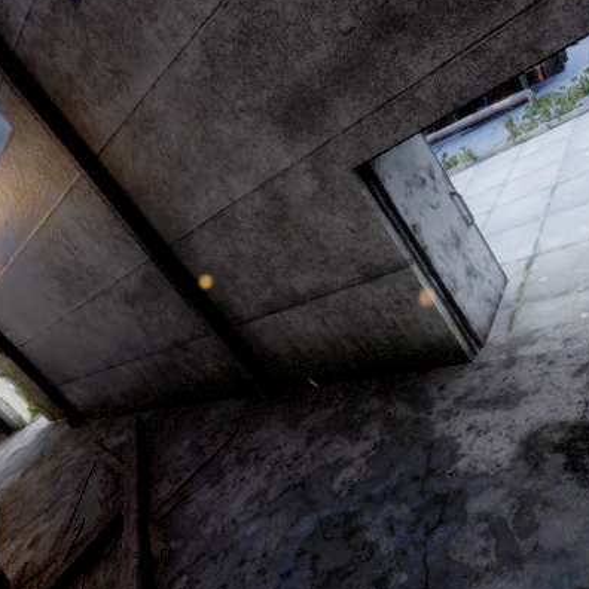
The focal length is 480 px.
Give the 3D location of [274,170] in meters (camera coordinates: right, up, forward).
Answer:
(-0.18, 1.16, 4.43)

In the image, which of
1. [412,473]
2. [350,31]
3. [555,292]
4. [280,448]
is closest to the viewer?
[350,31]

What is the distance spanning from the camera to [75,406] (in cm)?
1225

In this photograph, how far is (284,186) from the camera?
14.7ft

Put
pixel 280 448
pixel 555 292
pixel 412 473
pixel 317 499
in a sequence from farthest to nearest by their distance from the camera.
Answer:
pixel 280 448
pixel 555 292
pixel 317 499
pixel 412 473

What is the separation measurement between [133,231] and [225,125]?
6.71 feet

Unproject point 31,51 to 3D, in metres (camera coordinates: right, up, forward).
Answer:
(-2.84, 2.64, 5.15)

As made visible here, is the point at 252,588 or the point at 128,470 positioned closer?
the point at 252,588

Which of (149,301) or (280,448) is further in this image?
(149,301)

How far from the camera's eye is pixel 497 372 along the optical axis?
427 centimetres

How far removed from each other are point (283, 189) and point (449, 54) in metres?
1.90

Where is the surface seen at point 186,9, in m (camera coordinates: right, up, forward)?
(-0.89, 2.35, 3.90)

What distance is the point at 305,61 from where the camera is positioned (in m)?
3.65

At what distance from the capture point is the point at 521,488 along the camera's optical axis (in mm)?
3178

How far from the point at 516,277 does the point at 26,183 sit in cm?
676

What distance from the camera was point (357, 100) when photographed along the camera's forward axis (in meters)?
3.62

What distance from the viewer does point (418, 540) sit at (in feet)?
11.0

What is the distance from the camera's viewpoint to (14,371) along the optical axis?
1401 cm

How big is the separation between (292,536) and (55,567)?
3.86 m

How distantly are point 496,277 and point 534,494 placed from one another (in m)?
2.71

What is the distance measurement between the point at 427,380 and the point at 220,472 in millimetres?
2807

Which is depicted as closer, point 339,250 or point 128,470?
point 339,250

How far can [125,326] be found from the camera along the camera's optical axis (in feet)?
26.2
